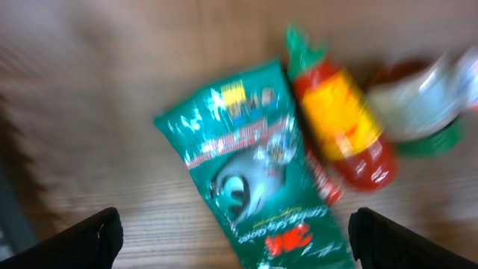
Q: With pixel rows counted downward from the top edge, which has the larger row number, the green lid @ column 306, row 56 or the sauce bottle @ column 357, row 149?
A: The sauce bottle.
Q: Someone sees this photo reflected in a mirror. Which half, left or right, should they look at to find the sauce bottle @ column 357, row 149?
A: Left.
